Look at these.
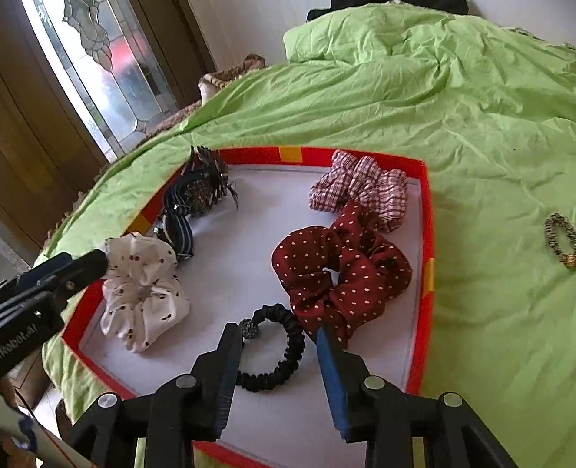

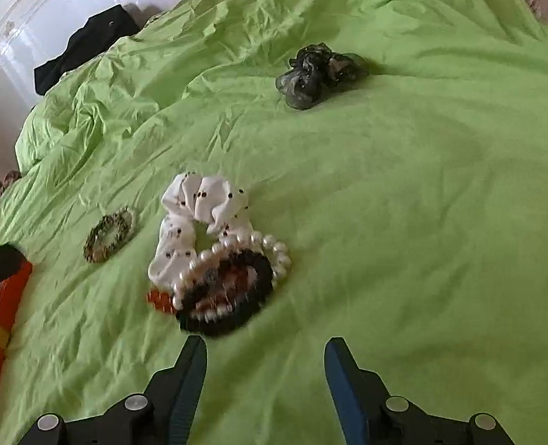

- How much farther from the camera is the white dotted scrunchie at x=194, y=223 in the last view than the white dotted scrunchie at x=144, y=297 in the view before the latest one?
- 4.0 cm
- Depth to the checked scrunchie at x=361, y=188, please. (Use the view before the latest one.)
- 20.1 cm
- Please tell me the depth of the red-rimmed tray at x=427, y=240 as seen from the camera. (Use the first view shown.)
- 17.4 cm
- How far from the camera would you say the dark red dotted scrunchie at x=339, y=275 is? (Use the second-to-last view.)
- 16.2 cm
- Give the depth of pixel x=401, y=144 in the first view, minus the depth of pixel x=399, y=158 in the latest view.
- 7.7 cm
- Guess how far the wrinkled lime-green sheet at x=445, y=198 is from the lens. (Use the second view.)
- 17.5 cm
